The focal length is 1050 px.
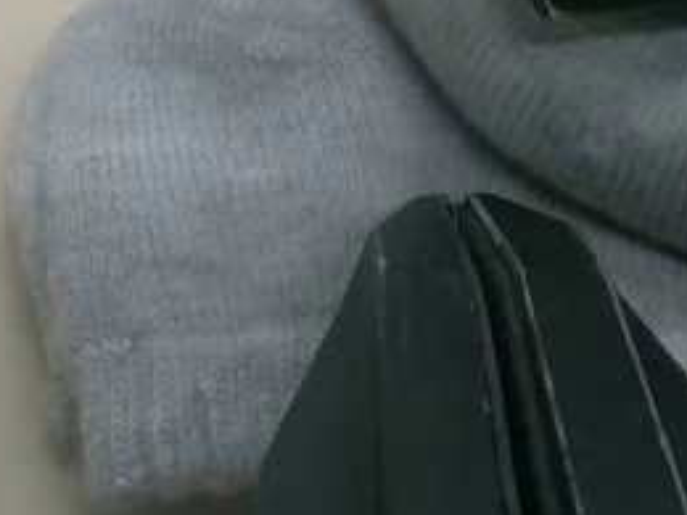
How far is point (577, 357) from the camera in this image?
0.224 feet

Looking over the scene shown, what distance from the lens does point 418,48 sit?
4.13 inches

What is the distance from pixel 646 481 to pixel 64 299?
54 mm

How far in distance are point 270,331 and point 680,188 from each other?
0.127ft

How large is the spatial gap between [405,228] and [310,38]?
1.51 inches

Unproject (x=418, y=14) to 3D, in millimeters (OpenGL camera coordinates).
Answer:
(8, 24, -102)

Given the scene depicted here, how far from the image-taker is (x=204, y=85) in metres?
0.112

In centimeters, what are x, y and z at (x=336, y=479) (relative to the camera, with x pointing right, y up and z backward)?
(0.0, -1.3, -6.4)

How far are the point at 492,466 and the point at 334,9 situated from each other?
6.5 centimetres

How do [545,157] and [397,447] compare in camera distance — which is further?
[545,157]

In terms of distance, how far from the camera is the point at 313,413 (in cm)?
7.0

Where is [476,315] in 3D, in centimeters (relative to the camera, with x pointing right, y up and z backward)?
(0.9, -0.4, -7.3)

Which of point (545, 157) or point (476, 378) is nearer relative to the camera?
point (476, 378)

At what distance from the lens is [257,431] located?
9.0 cm

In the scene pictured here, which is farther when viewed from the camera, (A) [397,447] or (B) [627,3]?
(B) [627,3]

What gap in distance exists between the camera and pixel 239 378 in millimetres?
93

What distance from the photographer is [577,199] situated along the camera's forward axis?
0.098 m

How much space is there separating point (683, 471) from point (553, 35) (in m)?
0.046

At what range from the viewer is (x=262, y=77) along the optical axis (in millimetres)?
112

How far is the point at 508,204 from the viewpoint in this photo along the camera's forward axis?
0.086m
